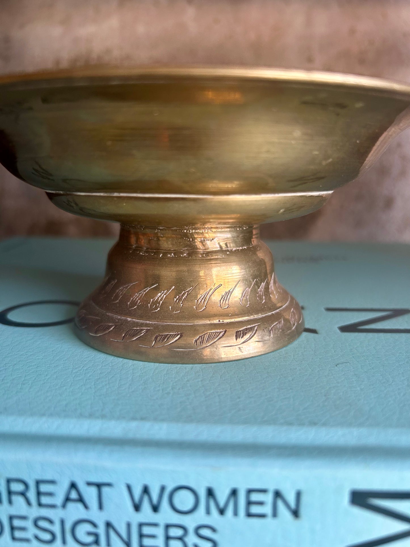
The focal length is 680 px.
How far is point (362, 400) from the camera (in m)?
0.17
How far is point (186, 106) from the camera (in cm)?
15.3
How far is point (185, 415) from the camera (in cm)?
16.2
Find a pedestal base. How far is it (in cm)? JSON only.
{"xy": [188, 298], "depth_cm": 19.1}
